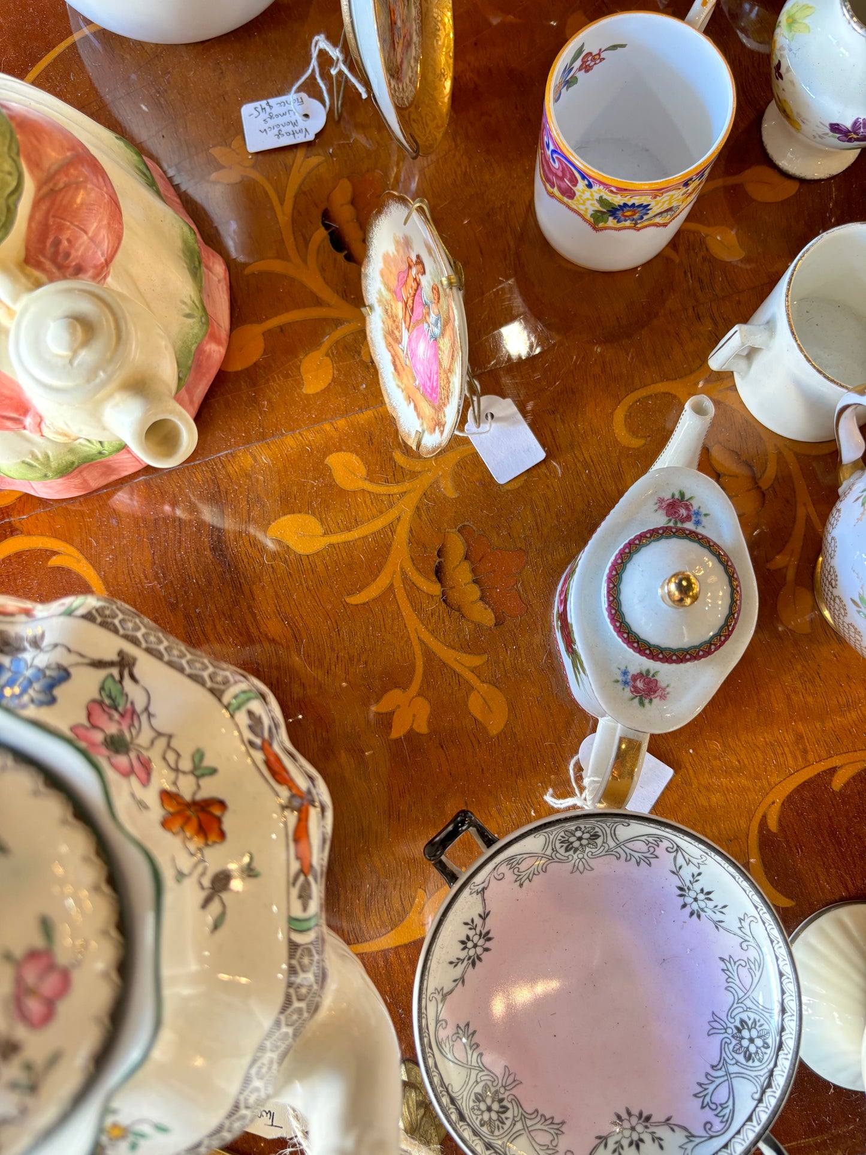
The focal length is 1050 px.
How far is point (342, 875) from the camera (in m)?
0.41
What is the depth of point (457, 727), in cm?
41.2
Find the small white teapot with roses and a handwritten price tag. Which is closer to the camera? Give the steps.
Small white teapot with roses: pixel (654, 611), depth ≈ 35.7 cm
Handwritten price tag: pixel (281, 121), depth ≈ 44.7 cm
Depths: 35.7 < 44.7
Closer to the camera: small white teapot with roses
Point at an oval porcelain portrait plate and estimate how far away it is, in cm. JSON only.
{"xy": [415, 325], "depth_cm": 37.1}
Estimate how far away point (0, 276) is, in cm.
30.8
